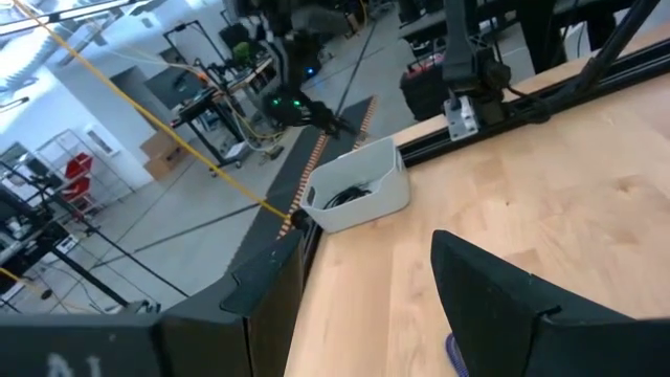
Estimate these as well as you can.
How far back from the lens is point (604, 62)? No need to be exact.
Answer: The depth is 0.52 m.
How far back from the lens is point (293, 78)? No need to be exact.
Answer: The depth is 0.43 m.
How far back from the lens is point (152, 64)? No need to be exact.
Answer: The depth is 4.75 m.
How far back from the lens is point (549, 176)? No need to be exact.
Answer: The depth is 0.48 m.
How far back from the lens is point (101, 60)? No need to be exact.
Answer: The depth is 4.79 m.
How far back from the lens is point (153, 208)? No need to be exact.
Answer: The depth is 4.83 m.
